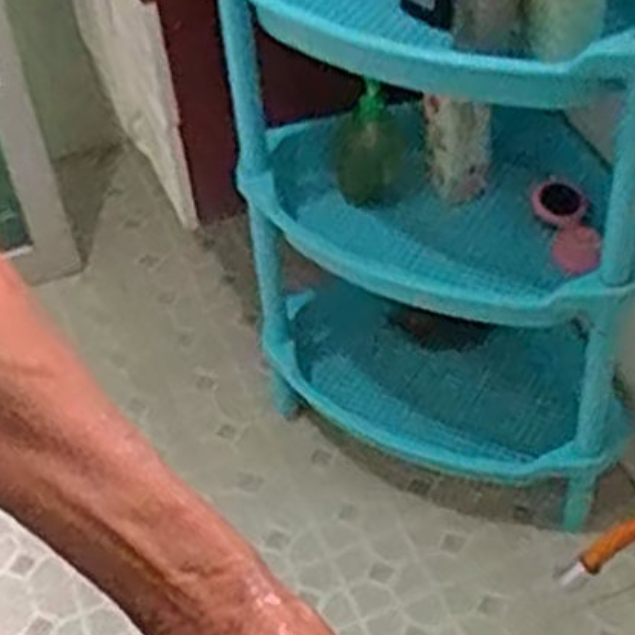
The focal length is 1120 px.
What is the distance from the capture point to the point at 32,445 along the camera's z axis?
44.5cm

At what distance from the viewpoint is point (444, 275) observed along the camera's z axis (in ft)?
4.05

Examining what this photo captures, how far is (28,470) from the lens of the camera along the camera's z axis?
0.45 m

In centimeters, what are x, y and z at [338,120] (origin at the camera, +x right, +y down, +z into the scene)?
(2.5, -23.2, 131.9)

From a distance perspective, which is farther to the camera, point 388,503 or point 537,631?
point 388,503

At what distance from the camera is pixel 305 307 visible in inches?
59.40

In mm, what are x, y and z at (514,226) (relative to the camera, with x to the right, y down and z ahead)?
(237, -110, 1335)

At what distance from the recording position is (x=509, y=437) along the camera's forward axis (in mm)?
1382

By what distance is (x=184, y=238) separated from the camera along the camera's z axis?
1907 mm

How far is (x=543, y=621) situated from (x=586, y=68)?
0.71 m

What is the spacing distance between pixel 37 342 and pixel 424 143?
0.94 metres

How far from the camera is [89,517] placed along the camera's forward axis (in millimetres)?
455

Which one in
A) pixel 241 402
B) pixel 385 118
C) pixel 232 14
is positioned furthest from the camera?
pixel 241 402

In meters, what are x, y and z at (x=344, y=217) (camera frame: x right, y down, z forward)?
(0.032, -0.118, 1.313)

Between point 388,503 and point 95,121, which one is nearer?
point 388,503

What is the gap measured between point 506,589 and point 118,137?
1051mm

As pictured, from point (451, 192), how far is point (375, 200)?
0.344ft

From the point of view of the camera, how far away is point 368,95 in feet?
4.31

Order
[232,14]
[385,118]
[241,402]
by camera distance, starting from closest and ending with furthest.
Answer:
[232,14] < [385,118] < [241,402]

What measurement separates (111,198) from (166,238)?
4.75 inches

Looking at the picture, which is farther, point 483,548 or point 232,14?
point 483,548

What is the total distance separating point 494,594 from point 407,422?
0.24 m

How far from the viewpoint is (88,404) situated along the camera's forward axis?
0.46 metres
